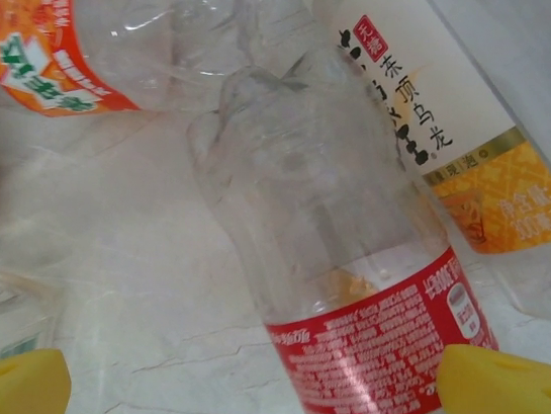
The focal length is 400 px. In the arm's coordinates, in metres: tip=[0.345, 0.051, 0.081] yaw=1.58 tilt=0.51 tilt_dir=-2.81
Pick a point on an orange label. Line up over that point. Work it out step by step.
Orange label: at (507, 201)
Going straight down, the gripper lands at: (264, 341)
Error right in the image ≈ 0.064 m
Error up in the image ≈ 0.038 m
Image right, in the arm's axes = (cos(yaw), sin(yaw)) = (cos(1.58), sin(1.58)) = (-0.009, 1.000)
Image up, in the arm's axes = (-sin(yaw), cos(yaw)) = (-1.000, -0.009)
Move = error right * image right + error up * image up = 0.064 * (-0.009, 1.000) + 0.038 * (-1.000, -0.009) = (-0.039, 0.064) m
Goal = tip + move = (0.345, 0.051) + (-0.039, 0.064) = (0.306, 0.115) m
Length of the move = sqrt((-0.039)^2 + 0.064^2) = 0.075 m
Lined up to begin with (within 0.02 m)? 0.075 >= 0.02, so no
